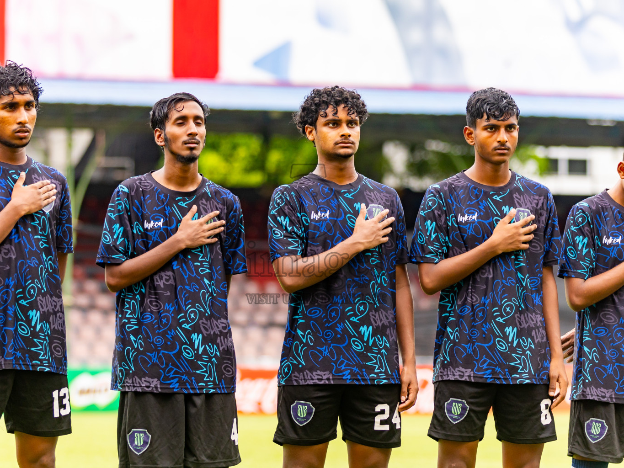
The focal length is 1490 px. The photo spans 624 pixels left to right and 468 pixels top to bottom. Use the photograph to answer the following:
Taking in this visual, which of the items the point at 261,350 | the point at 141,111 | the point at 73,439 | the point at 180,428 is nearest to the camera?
the point at 180,428

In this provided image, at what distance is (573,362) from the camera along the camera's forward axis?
7.51 metres

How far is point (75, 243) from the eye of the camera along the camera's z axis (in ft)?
88.4

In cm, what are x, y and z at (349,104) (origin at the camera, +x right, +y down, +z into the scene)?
(19, -64, 734)

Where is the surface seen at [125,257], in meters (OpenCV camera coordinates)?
(-0.87, 0.11, 6.95)

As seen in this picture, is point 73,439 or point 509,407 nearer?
point 509,407

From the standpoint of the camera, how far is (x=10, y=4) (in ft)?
64.4

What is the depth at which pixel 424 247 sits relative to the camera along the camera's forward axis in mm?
7221

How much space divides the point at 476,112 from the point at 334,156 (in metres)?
0.73

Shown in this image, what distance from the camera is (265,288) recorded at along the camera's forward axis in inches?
1122

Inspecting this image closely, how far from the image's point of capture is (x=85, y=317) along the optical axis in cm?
2385

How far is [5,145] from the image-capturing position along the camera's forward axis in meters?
7.16

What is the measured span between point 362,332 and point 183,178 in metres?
1.14

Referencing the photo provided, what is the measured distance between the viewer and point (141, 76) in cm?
1962

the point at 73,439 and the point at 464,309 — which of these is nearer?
the point at 464,309

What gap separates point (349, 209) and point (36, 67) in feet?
42.5

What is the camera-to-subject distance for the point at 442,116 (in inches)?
800

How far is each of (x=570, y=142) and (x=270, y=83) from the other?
8.72 m

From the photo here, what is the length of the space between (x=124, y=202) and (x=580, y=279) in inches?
88.4

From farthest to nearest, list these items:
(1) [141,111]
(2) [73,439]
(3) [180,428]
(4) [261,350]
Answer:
(4) [261,350], (1) [141,111], (2) [73,439], (3) [180,428]

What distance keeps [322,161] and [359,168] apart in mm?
35639

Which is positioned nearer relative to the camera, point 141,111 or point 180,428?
point 180,428

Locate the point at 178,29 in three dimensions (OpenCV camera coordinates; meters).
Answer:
(-1.78, -2.73, 19.86)
